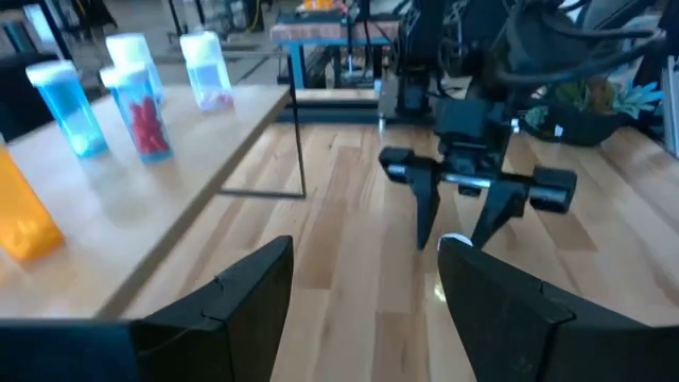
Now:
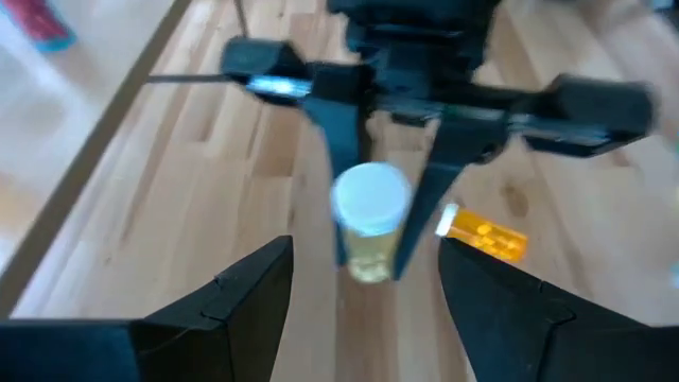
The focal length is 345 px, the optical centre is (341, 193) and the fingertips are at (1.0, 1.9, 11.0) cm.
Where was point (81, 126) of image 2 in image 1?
[162, 221]
